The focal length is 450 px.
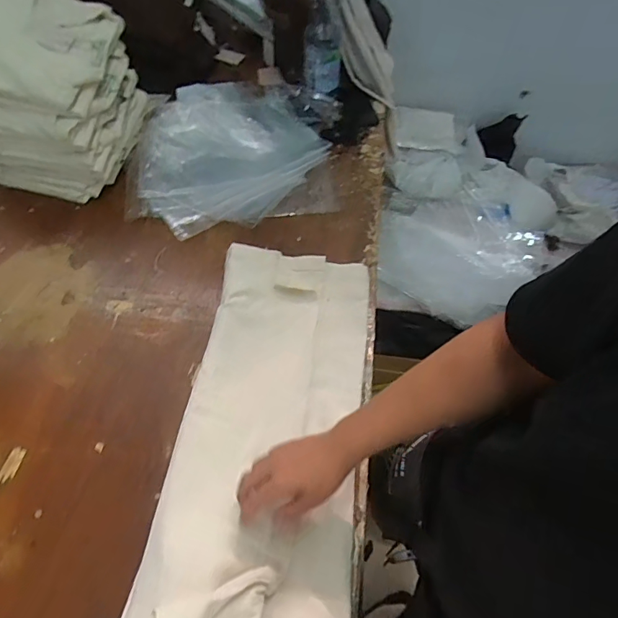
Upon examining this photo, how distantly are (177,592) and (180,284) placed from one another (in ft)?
1.548

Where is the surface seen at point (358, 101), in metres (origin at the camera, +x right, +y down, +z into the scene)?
(0.123, -0.515, 1.100)

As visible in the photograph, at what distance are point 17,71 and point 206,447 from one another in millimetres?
687

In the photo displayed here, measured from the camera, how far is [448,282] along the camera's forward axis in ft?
4.127

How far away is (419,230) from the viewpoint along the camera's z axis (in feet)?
4.434

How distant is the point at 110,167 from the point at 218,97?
1.047ft

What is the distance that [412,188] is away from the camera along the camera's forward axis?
56.38 inches

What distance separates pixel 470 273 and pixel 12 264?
1.112 metres

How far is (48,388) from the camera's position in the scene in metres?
0.653

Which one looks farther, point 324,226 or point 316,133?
point 316,133

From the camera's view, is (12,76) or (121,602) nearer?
(121,602)

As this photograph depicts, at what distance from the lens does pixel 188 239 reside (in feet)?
2.752

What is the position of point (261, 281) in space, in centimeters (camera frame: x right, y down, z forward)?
(-8.1, -4.7, 74.8)

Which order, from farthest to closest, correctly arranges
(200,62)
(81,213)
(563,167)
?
(563,167) > (200,62) > (81,213)

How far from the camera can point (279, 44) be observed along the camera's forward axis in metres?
1.100

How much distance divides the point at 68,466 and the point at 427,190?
123.9cm

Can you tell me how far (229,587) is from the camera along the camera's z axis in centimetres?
49.4

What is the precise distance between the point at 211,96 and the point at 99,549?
917 mm

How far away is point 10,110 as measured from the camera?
0.736 m

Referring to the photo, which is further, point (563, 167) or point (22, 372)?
point (563, 167)

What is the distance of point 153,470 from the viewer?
2.020ft

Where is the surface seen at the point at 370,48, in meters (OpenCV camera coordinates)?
(0.148, -0.635, 1.076)

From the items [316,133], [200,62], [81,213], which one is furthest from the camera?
[200,62]
